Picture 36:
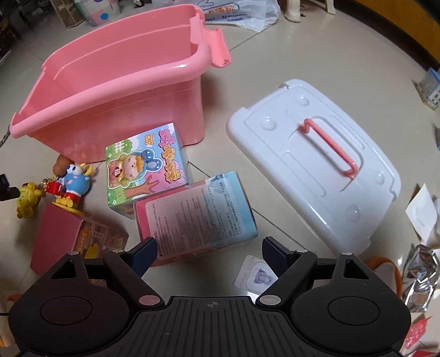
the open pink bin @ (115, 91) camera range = 14.9 centimetres.
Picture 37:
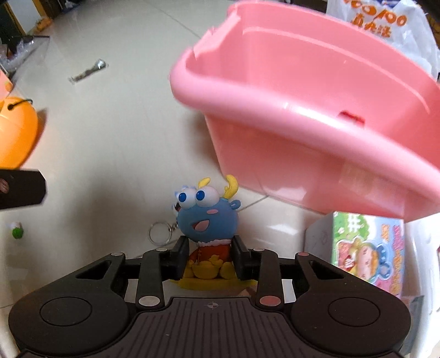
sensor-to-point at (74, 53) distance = 45.8 centimetres.
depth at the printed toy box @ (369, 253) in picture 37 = 12.4 centimetres.
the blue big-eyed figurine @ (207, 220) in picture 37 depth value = 12.6 centimetres.
